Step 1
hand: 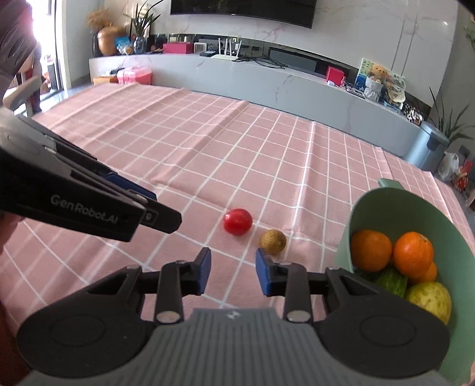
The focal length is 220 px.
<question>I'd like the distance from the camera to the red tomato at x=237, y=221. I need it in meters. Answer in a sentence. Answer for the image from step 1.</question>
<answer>Judging by eye, the red tomato at x=237, y=221 is 0.213 m from the camera.</answer>
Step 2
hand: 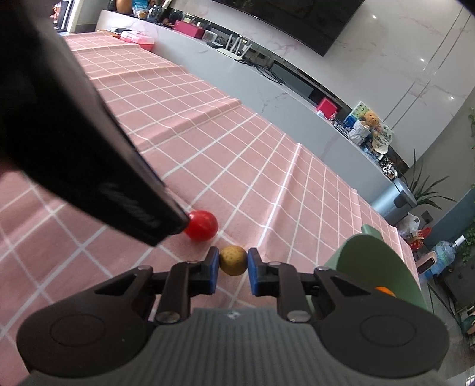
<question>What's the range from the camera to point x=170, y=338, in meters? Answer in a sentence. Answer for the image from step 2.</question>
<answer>The picture puts point x=170, y=338 at a depth of 0.045 m.</answer>
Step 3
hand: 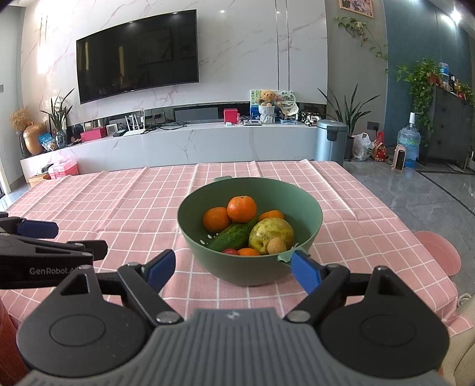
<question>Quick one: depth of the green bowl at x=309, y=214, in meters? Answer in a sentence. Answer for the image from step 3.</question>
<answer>The camera is separated from the green bowl at x=309, y=214 by 0.315 m.</answer>
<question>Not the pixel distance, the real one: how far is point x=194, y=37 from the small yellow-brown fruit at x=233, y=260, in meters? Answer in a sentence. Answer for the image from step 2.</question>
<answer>The actual distance between point x=194, y=37 and the small yellow-brown fruit at x=233, y=260 is close to 1.980 m.</answer>
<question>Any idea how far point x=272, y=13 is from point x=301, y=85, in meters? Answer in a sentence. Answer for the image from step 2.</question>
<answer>distance from point x=272, y=13 to point x=301, y=85 is roughly 0.654 m</answer>
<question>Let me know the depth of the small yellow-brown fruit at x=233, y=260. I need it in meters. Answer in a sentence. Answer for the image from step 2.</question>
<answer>The distance between the lens and the small yellow-brown fruit at x=233, y=260 is 0.138 m.</answer>
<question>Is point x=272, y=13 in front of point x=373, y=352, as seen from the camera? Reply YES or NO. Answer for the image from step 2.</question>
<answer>NO</answer>
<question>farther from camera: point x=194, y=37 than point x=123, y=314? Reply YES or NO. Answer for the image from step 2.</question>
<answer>YES</answer>
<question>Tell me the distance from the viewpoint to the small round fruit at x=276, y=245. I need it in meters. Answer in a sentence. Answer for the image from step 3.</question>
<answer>The z-distance from the camera to the small round fruit at x=276, y=245 is 0.255 m.</answer>
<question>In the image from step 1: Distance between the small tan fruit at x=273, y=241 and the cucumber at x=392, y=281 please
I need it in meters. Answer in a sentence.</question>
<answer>From the small tan fruit at x=273, y=241 to the cucumber at x=392, y=281 it is 0.117 m.</answer>
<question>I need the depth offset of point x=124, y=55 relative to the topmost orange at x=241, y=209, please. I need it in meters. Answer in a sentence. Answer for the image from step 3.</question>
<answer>The additional distance from the camera to point x=124, y=55, beyond the topmost orange at x=241, y=209, is 1.154 m.</answer>
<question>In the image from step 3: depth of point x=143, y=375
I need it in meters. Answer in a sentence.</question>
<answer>The distance between the lens and point x=143, y=375 is 0.033 m.</answer>
